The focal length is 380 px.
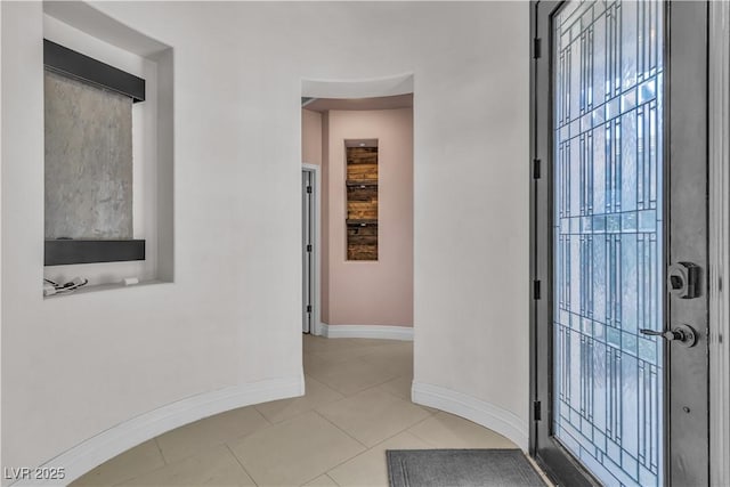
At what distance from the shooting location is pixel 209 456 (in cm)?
208

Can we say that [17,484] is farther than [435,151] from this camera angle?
No

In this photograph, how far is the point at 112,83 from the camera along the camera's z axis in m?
2.27

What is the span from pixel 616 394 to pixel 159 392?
2.46 m

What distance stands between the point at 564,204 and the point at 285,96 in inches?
82.3

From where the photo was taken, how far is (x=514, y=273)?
7.27 feet

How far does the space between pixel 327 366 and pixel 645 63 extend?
318cm

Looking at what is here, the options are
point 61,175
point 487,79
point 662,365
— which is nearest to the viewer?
point 662,365

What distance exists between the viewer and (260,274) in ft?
9.21

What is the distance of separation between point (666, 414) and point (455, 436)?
4.28 ft

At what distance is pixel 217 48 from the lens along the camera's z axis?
8.52 ft

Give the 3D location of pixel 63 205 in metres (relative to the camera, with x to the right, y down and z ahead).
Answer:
(-1.63, -0.20, 2.04)

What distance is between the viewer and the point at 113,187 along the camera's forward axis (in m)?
2.28

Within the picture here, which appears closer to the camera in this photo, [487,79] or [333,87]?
[487,79]

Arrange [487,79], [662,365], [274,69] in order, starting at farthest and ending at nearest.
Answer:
[274,69] > [487,79] > [662,365]

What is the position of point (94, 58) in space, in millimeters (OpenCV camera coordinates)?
(-1593, -1087, 2219)

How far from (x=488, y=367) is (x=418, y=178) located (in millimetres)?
1389

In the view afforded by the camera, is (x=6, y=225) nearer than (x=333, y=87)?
Yes

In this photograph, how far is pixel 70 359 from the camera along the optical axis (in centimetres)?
191

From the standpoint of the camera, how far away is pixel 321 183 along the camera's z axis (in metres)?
4.76

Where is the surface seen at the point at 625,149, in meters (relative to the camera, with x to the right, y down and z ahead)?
(1.00, -0.36, 1.45)

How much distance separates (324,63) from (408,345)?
10.0 ft

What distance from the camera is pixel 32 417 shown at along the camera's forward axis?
174cm
